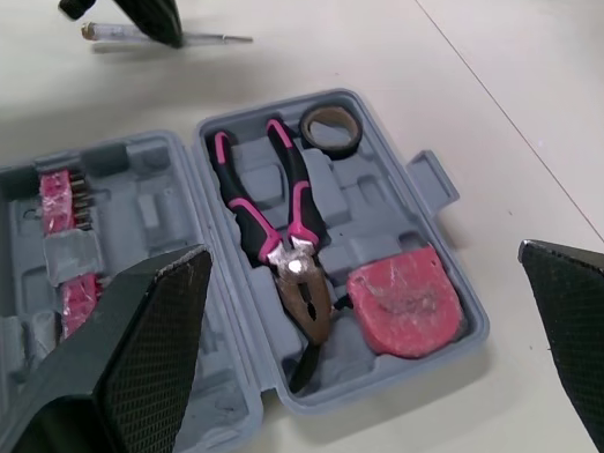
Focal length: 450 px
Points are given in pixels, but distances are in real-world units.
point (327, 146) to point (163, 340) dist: 24.6 cm
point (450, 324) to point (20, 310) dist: 23.2 cm
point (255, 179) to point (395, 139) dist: 10.7 cm
